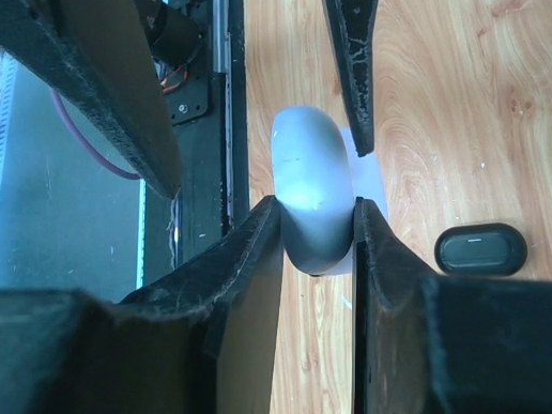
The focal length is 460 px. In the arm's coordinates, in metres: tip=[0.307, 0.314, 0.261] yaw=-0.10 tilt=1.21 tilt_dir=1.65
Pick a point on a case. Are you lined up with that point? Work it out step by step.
Case: at (480, 249)
Where the gripper would land if it went straight down: (457, 254)
Gap right in the picture ≈ 0.018 m
Gap up in the picture ≈ 0.004 m
Picture right, in the arm's axes = (cos(yaw), sin(yaw)) = (cos(-0.10), sin(-0.10)) = (0.995, -0.100)
Picture up, in the arm's axes = (-sin(yaw), cos(yaw)) = (0.100, 0.995)
Move = gap right × picture right + gap up × picture up = 0.018 × (0.995, -0.100) + 0.004 × (0.100, 0.995) = (0.018, 0.002) m
Target = tip + move = (0.307, 0.314) + (0.018, 0.002) = (0.325, 0.316) m
Length of the move = √(0.018² + 0.002²) = 0.018 m
Lined up (within 0.02 m)? 0.018 < 0.02, so yes
